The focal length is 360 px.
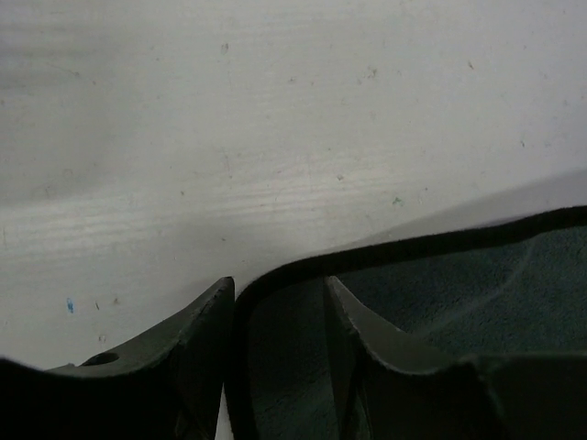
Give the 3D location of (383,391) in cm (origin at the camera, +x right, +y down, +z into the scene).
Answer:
(1.2, 2.4, 5.1)

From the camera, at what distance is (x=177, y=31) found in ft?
0.534

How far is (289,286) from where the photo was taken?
0.560ft

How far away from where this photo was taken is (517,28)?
203 millimetres

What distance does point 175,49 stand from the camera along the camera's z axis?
16.2 cm

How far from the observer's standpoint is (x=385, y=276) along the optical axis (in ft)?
0.596

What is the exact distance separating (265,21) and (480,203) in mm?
146

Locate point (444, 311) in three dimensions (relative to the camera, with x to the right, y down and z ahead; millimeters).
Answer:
(76, 47, 188)

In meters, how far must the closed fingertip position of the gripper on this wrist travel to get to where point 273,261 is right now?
0.023

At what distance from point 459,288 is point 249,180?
12.4 centimetres

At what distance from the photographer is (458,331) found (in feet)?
0.620

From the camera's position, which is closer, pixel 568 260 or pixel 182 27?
pixel 182 27

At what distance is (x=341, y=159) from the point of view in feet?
0.584

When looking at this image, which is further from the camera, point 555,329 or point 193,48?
point 555,329

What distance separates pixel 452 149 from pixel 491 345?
108 mm

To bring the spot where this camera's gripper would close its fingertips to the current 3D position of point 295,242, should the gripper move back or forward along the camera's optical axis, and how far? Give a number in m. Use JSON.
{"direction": "forward", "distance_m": 0.024}

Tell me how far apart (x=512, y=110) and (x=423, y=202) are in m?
0.078

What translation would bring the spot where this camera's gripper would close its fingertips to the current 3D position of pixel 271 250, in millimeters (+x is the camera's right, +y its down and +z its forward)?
(-5, -11, 21)

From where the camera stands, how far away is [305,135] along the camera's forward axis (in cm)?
17.5

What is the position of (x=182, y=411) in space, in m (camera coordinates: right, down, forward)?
(-0.024, 0.039, 0.074)

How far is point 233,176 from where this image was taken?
0.546 feet

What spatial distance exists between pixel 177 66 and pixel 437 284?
16.7 centimetres

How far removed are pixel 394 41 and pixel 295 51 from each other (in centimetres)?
5.4

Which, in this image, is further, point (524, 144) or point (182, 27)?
point (524, 144)

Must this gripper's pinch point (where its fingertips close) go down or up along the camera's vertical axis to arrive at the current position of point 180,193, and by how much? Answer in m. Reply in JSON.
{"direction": "up", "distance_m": 0.038}
